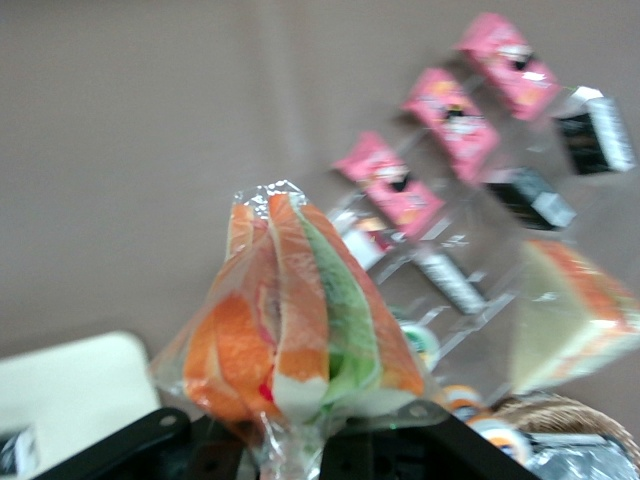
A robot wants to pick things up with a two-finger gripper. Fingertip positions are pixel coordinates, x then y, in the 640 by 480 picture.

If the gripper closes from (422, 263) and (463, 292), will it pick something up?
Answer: No

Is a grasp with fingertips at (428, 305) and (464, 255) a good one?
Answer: Yes

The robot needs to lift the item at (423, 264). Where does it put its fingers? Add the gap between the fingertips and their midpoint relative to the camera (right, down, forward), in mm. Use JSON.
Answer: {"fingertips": [[423, 295], [463, 261]], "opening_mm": 55, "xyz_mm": [126, 40, 408]}

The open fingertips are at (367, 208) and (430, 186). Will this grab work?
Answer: Yes

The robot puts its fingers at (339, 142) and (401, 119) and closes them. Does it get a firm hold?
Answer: No

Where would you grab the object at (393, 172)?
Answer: [[373, 215], [404, 163]]

